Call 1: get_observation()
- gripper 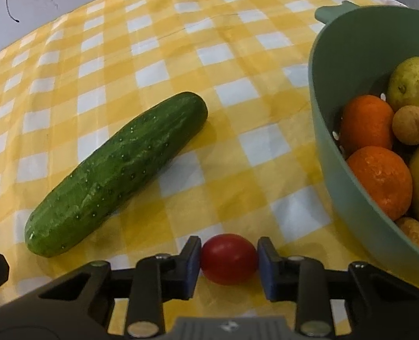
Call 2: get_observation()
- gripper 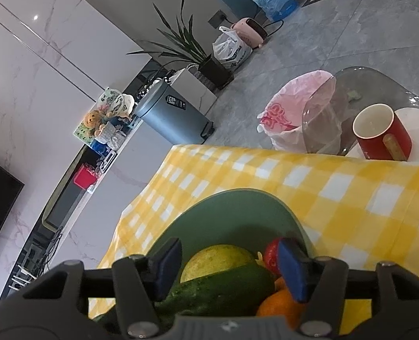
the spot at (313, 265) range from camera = 0.094 m
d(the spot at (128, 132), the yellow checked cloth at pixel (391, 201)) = 1.766 m
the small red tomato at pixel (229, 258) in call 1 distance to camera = 0.127 m
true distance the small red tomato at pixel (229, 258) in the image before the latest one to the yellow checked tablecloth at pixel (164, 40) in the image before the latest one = 0.240 m
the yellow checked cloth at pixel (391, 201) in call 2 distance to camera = 0.196 m
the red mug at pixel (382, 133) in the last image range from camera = 0.398 m
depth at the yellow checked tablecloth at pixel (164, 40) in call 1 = 0.283 m
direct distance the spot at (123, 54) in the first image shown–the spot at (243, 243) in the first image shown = 0.240 m
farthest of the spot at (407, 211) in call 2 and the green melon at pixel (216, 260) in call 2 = the green melon at pixel (216, 260) in call 2
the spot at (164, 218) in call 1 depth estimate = 0.181 m
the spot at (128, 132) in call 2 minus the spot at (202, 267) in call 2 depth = 1.584 m
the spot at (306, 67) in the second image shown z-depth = 1.320 m
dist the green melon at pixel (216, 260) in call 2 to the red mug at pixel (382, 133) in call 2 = 0.338 m
